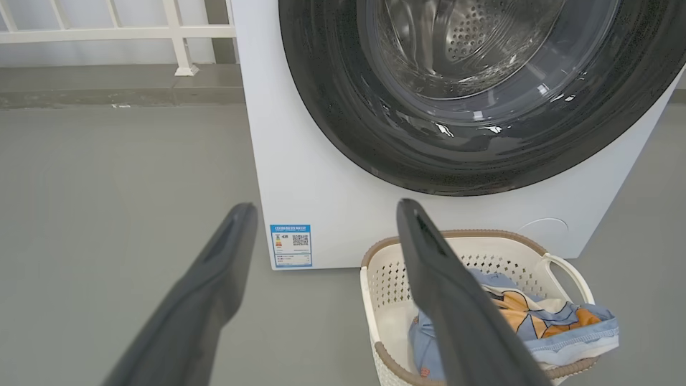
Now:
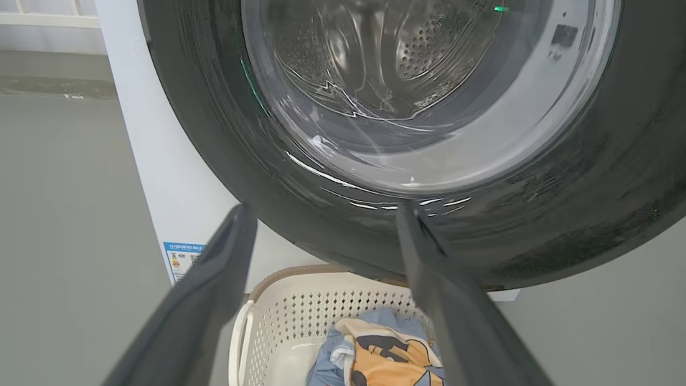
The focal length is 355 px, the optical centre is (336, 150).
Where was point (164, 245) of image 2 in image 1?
[270, 227]
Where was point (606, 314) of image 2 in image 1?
[659, 263]
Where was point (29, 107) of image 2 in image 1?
[81, 120]
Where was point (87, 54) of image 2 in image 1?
[122, 64]
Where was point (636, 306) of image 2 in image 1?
[685, 255]
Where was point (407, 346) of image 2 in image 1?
[503, 297]
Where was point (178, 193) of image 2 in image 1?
[287, 178]
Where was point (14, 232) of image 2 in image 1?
[107, 233]
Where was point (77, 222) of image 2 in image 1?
[162, 219]
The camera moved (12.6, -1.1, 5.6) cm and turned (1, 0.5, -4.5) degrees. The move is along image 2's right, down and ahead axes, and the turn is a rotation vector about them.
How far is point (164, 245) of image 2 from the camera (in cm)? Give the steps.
In image 1: (270, 227)
Lens distortion: small
Without the rotation = (270, 227) rotated by (-1, -0.5, 4.5) degrees = (260, 228)
Parallax in x = 260 - 164 = 96 px
Pixels from centre = 260 - 336 = -76 px
Depth = (focal length × move right - pixels from centre × move ahead) / parallax = (355 × 12.6 - (-76) × 5.6) / 96 = (4473 - (-425.6)) / 96 = 4898.6 / 96 = 51.0 cm
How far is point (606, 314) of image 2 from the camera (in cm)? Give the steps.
In image 1: (659, 263)
Lens distortion: too large to triangulate
Estimated depth ≈ 62.1 cm
